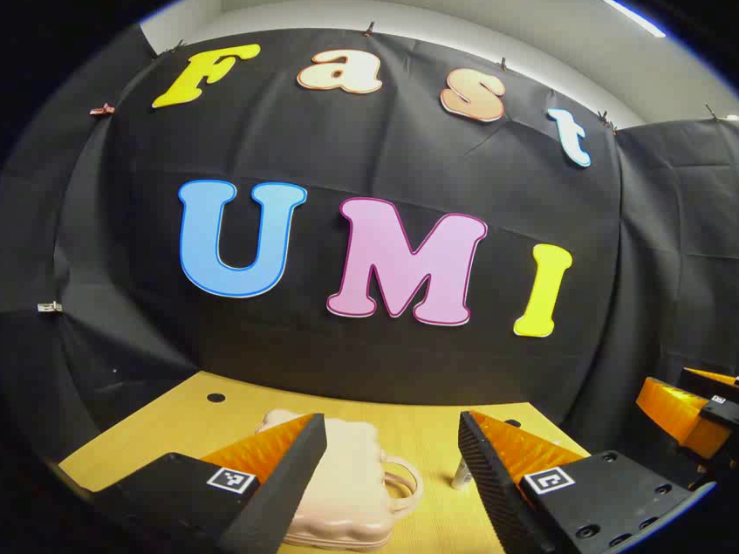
what is distance of the spot at pixel column 467, row 233 to the camera
(in cm) A rough figure will do. Number only.
=> 65
If I drew a straight line from the spot at pixel column 185, row 323 to the spot at pixel column 486, row 385, how long would it be? (in cm) A rough figure will do. Number only.
=> 92
what is distance of the spot at pixel column 486, row 385 to the camera
(in cm) A rough figure will do. Number only.
=> 73
What distance separates the spot at pixel column 584, row 212 from the spot at pixel column 333, row 215? (in cm) A rough figure will do. Number only.
=> 75
Give the depth of the spot at pixel column 333, row 215 relative to the camera. (in cm) A rough figure will do. Number only.
=> 63
Depth to the spot at pixel column 185, row 323, please. (in cm) A rough figure will do. Number only.
=> 68
the camera and the spot at pixel column 302, row 356 less than 30 centimetres apart? Answer yes or no.
=> No
